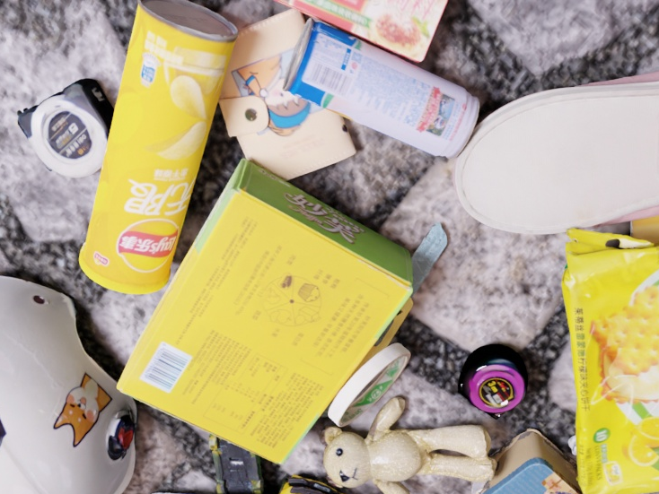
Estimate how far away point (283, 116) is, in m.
0.611
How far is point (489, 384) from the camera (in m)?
0.685
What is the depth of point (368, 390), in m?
0.684
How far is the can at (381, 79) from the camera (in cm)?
59.0
